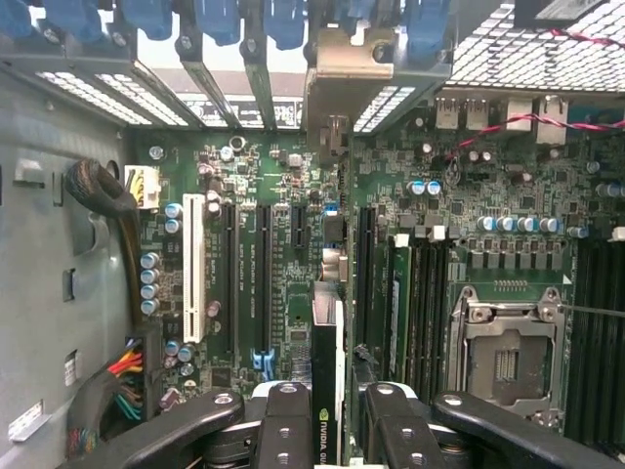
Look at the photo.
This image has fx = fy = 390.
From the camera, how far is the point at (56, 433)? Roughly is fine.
16 centimetres
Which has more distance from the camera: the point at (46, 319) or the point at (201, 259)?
the point at (201, 259)
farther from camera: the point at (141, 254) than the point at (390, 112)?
yep
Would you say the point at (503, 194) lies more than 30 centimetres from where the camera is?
nope
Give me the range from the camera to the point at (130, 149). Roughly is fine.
23 centimetres
